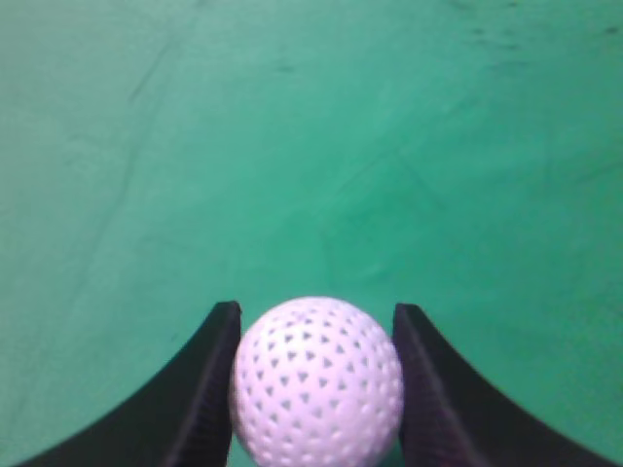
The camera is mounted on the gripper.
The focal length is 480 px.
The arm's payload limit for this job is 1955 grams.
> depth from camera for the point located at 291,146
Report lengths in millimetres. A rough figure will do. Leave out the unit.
184
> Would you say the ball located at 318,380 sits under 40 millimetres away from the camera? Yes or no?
No.
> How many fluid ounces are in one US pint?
16 fluid ounces
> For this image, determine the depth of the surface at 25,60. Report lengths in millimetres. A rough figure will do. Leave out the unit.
189
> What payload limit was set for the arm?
The payload limit is 1955 grams.
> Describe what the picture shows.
A pale pinkish-white dimpled ball sits between two dark gripper fingers, with a worn-looking green surface behind it.
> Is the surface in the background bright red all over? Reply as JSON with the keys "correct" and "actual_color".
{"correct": false, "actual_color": "green"}
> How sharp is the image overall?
Somewhat soft and blurry
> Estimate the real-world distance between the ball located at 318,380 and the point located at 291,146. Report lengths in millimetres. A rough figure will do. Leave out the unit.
110
